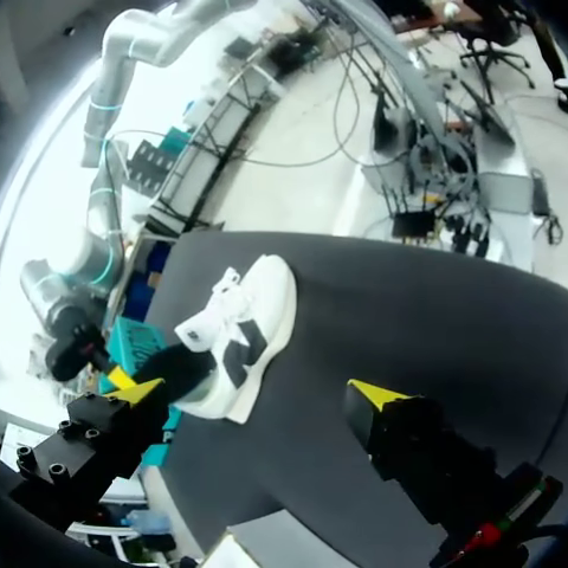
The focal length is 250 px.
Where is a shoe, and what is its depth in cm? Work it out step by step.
Pixel: (245, 324)
Edge pixels: (195, 315), (274, 357)
Size in the image = √((274 - 195)² + (357 - 315)²) = 89 px
True size ≈ 13.4 cm
Depth = focal length · true size / size in the image = 250 · 13.4 / 89 = 37.6 cm
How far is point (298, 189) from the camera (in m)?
1.857
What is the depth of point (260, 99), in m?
3.154
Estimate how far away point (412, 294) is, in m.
0.255
